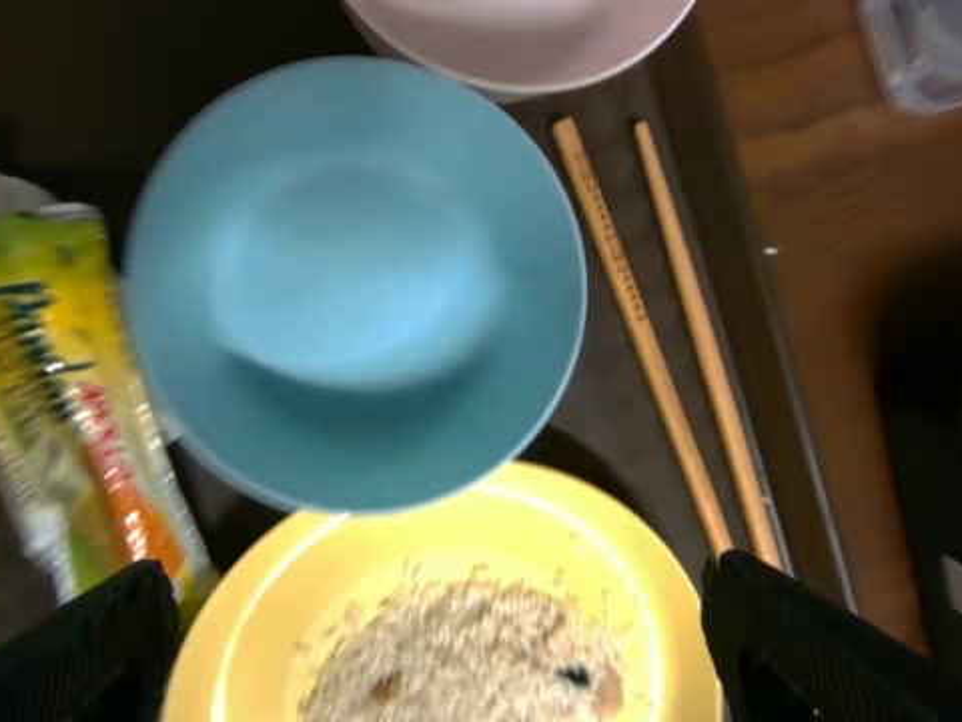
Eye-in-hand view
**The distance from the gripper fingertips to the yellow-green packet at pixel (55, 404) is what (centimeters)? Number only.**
13.2

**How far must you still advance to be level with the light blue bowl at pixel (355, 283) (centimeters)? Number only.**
12.5

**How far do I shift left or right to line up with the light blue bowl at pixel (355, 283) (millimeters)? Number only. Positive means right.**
-23

